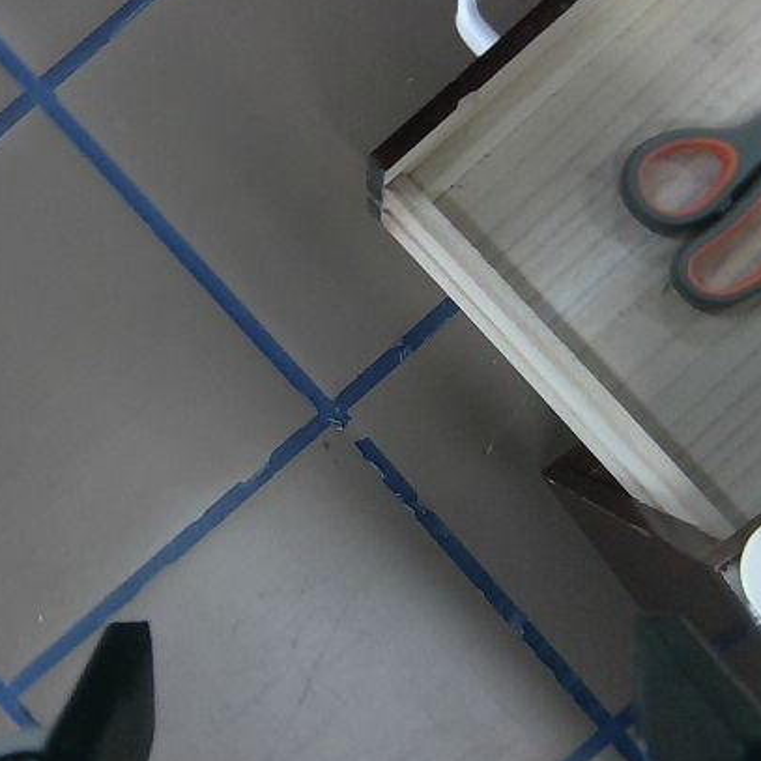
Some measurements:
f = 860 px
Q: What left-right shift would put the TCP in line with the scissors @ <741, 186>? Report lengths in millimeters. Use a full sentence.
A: The left/right displacement of the scissors @ <741, 186> relative to the tool tip is 167 millimeters right.
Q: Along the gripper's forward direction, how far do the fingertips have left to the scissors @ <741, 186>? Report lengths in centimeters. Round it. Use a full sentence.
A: The forward distance from the fingertips along the approach axis to the scissors @ <741, 186> is 22 centimeters.
